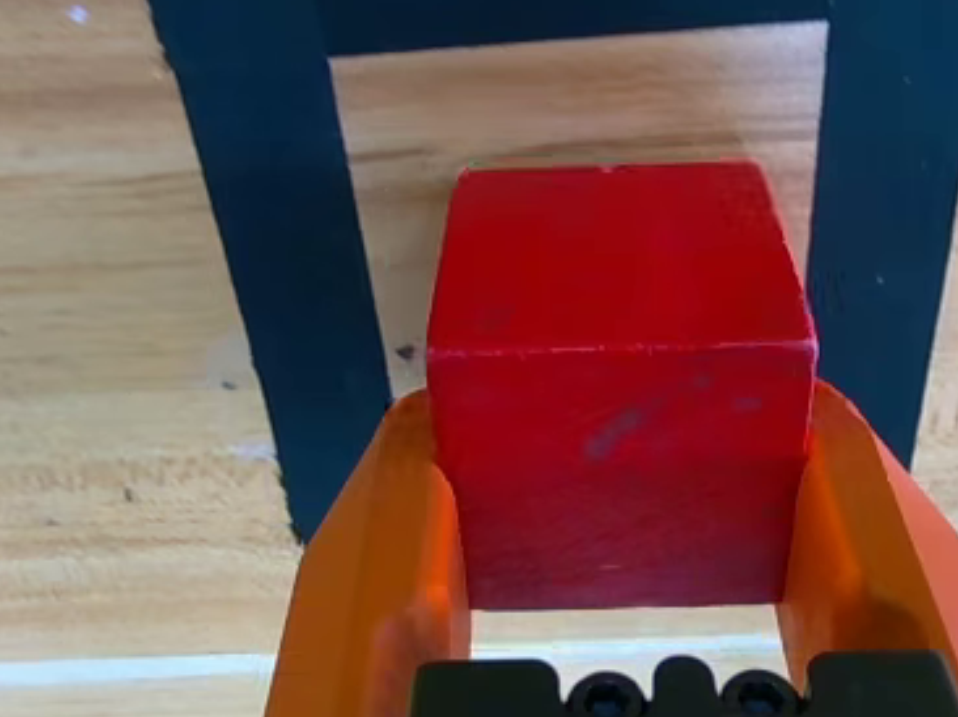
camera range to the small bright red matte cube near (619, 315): 10.6 cm.
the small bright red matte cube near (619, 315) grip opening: 3.9 cm.
